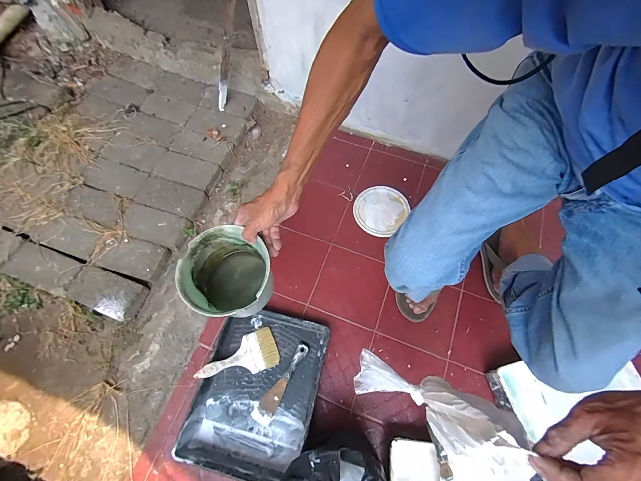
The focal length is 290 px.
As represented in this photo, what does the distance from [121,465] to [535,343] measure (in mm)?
936

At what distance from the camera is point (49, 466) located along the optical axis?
688 mm

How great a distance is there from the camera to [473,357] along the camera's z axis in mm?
772

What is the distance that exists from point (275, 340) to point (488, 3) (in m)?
0.75

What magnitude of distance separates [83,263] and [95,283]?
0.09 metres

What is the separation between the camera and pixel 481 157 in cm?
39.8

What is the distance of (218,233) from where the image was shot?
0.47 metres

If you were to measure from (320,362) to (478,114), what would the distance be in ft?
2.71

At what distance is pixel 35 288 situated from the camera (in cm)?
84.5

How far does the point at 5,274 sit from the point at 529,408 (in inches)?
58.83

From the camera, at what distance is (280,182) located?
0.41 meters

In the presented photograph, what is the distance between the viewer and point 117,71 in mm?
1165

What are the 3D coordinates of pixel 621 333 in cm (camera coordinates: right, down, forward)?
(43.2, 13.3, 41.1)

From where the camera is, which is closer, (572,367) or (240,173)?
(572,367)

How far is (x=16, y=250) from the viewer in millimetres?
851

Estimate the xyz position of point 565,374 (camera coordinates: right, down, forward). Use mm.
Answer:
(387, 211, 453)

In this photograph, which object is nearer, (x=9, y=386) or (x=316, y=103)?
(x=316, y=103)

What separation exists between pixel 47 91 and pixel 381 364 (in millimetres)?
1464

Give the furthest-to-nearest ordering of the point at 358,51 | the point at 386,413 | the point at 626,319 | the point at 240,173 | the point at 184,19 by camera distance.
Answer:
the point at 184,19 > the point at 240,173 > the point at 386,413 > the point at 626,319 > the point at 358,51

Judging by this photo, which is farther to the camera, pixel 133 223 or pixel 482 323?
pixel 133 223

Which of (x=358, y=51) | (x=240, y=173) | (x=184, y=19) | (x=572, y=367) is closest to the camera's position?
(x=358, y=51)

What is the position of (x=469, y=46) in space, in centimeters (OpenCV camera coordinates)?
(13.6, -17.7, 26.1)

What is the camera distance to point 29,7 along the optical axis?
1.07 m
